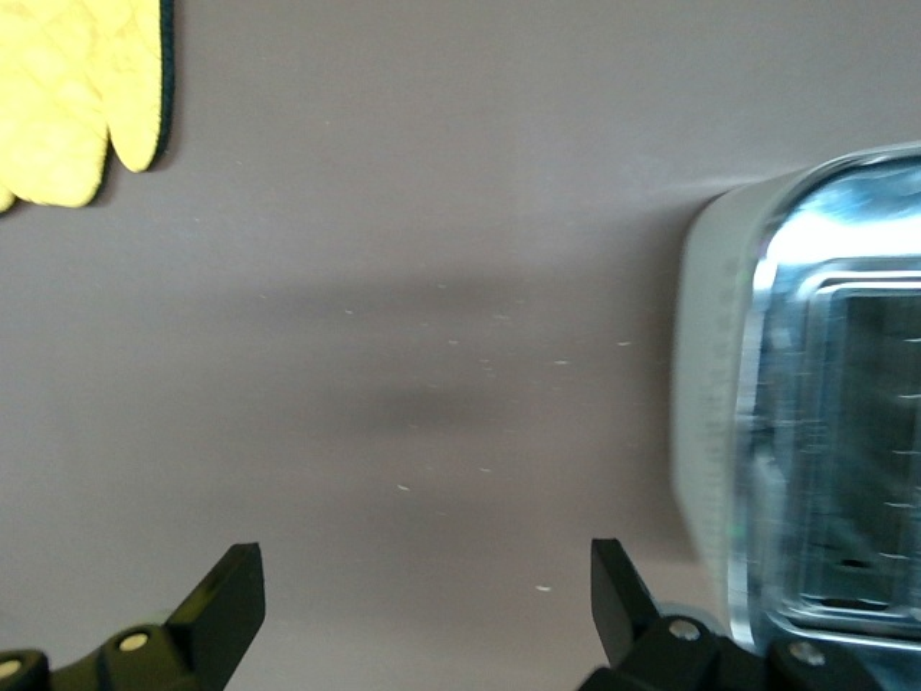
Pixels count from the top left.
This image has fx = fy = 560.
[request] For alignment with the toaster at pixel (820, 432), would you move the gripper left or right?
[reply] right
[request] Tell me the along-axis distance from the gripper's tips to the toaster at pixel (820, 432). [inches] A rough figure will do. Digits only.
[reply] 3
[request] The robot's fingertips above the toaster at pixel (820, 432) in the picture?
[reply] no
